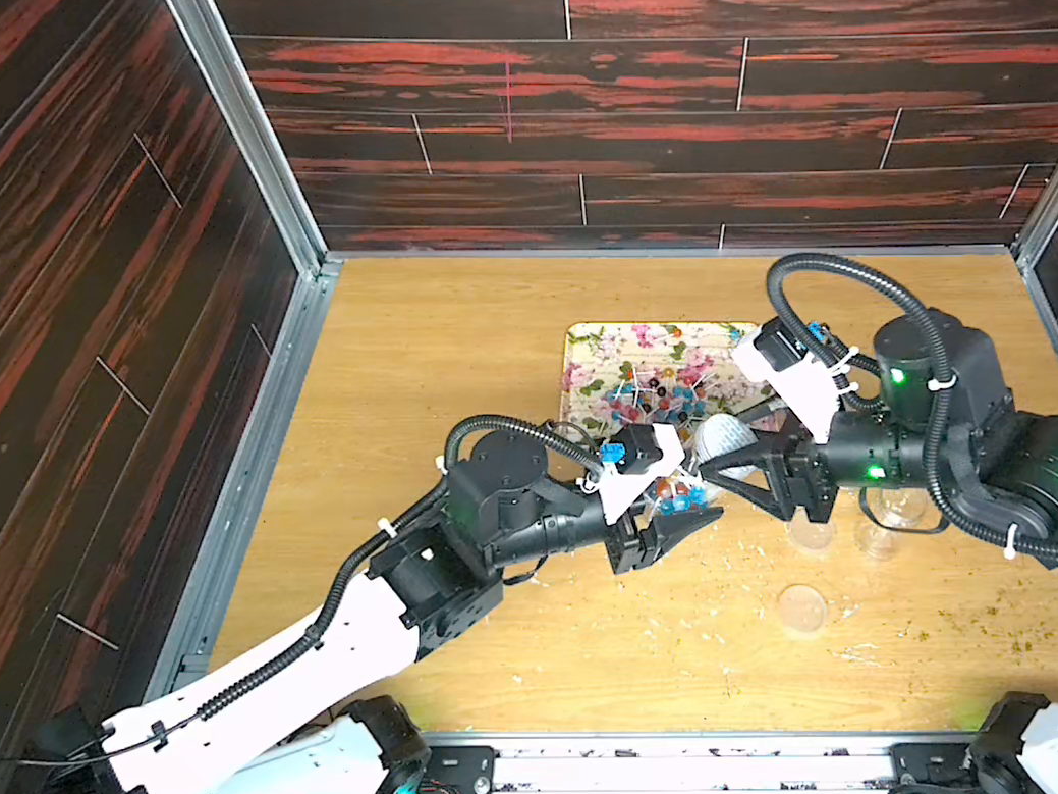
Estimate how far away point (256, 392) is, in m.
1.105
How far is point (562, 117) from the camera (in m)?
1.035
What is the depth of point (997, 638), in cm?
84.4
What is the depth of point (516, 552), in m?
0.591
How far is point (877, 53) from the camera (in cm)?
95.9
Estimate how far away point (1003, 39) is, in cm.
95.5
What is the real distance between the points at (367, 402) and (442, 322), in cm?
16.8
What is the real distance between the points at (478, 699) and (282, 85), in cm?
80.7
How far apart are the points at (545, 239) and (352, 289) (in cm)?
31.8
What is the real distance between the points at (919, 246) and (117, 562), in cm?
117.1
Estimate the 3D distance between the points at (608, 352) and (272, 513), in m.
0.489
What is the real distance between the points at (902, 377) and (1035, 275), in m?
0.935
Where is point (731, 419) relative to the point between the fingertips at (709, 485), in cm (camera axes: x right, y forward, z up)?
1.4, -4.2, 6.4
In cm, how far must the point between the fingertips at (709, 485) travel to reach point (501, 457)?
20.7
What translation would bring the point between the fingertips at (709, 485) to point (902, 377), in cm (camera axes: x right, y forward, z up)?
10.0, -20.2, 11.0
